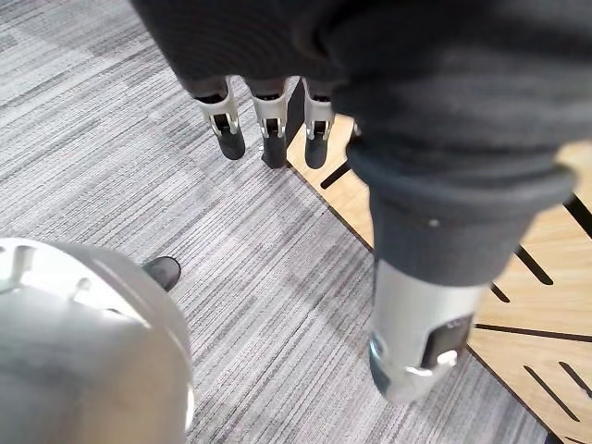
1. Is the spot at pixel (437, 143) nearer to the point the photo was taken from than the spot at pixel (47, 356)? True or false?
true
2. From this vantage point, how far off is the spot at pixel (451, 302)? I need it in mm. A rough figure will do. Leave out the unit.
68
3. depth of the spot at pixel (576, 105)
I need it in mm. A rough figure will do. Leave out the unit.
45
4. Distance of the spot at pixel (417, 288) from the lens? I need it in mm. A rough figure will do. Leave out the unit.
68
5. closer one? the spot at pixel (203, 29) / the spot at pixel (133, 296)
spot at pixel (203, 29)
